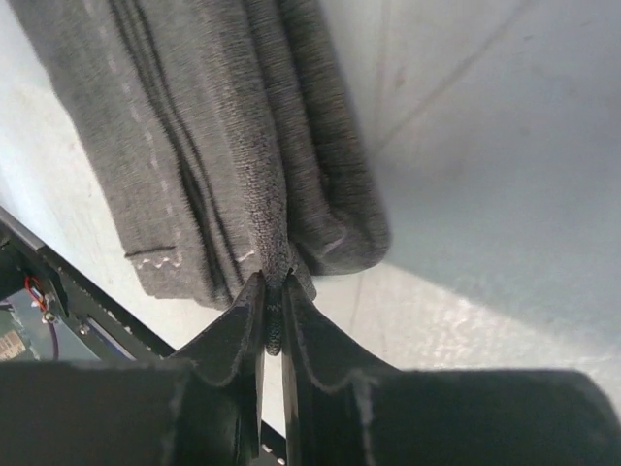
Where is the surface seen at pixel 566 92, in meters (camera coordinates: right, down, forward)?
(0.055, -0.030, 0.094)

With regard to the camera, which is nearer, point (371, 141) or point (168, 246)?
point (371, 141)

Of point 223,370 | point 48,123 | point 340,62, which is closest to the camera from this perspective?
point 223,370

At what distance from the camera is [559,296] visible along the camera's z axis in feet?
0.381

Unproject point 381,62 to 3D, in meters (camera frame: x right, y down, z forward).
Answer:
(0.019, -0.046, 0.115)

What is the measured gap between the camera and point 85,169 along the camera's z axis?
0.268m

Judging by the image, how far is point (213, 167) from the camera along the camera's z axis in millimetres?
171

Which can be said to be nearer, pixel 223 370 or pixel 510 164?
pixel 223 370

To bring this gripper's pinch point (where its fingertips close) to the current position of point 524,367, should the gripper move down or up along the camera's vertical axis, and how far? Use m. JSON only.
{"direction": "down", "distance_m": 0.024}

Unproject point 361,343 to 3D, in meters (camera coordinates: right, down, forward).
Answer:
(0.021, 0.046, 0.175)

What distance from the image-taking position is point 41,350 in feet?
2.578

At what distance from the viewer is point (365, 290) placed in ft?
0.523

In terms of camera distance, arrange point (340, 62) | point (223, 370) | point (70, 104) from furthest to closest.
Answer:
point (70, 104)
point (340, 62)
point (223, 370)

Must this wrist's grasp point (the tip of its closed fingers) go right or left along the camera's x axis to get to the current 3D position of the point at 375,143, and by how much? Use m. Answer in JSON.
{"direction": "right", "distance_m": 0.033}

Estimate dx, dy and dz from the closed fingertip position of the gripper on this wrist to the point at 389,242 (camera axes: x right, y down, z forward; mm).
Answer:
(39, -14, -7)

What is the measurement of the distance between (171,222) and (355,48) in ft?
0.418

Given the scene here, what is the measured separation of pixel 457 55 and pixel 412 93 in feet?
0.048

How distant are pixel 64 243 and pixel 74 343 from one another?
0.690ft

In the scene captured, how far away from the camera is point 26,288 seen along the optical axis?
1.544ft

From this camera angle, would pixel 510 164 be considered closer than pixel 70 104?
Yes

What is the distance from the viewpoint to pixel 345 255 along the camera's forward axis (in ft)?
0.489

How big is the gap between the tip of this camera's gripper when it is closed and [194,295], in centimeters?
8.7

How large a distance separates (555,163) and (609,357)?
5.5 cm

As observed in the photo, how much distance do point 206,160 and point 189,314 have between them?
13.4 centimetres

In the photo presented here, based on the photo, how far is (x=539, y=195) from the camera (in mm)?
107

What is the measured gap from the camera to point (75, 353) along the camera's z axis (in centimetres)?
54.1

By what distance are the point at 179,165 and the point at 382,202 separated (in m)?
0.097
